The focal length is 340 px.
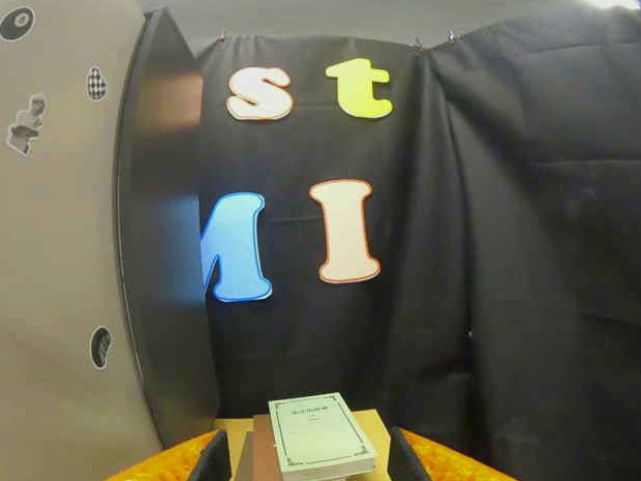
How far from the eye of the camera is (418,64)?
3.060 feet

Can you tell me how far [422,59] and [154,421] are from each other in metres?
1.269

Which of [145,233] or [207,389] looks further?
[207,389]

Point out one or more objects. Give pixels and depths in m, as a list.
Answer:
- black cloth wall (577,281): 0.554 m
- dark cabinet panel (168,250): 0.440 m

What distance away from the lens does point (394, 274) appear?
0.865m

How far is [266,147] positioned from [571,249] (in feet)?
2.602

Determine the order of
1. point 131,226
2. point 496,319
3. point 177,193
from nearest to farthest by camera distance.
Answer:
point 131,226 → point 177,193 → point 496,319

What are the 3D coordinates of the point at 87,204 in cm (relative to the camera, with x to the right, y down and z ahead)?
(-22.3, -5.2, 26.1)

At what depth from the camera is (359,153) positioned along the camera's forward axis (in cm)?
88.2

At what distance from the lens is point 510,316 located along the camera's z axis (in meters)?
0.676

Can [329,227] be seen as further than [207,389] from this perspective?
Yes

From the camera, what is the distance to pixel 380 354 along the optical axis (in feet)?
2.761

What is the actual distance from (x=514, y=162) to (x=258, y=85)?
0.726 metres

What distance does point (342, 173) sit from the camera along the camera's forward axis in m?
0.868

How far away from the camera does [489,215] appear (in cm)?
74.6

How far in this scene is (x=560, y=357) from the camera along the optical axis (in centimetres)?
55.2

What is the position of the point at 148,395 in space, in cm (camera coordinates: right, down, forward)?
(-20.7, 20.1, 31.0)

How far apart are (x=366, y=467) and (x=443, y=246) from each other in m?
0.635
